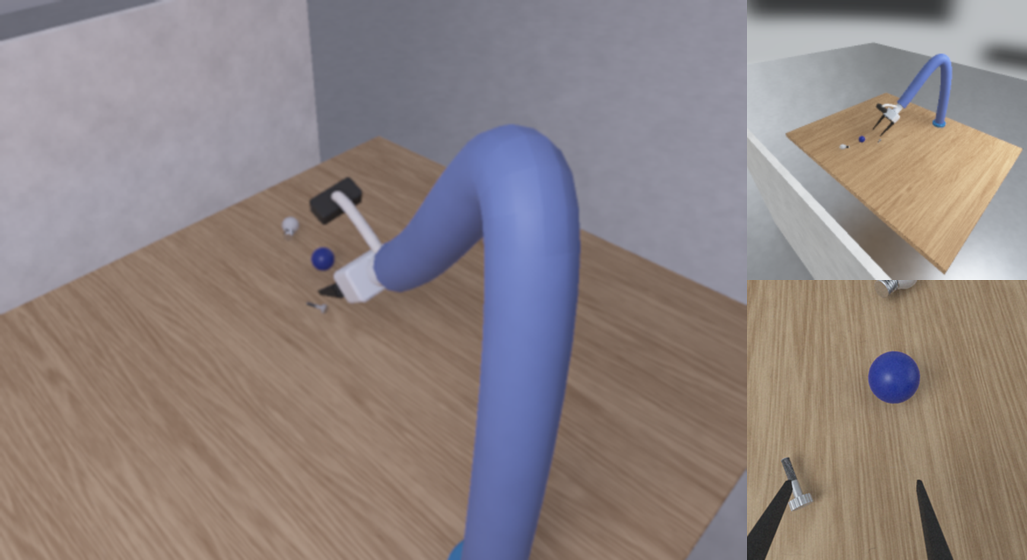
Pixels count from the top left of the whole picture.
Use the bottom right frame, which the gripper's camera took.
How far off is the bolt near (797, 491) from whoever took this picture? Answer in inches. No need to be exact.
The camera is 7 inches from the bolt near (797, 491).
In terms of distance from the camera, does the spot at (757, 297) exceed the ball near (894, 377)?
yes
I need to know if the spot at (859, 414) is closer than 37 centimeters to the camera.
yes
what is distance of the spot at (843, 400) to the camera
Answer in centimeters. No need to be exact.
Estimated at 21 centimeters.
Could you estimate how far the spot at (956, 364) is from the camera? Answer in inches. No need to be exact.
Looks like 10 inches.
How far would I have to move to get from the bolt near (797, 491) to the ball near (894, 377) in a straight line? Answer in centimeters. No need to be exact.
Roughly 10 centimeters in a straight line.
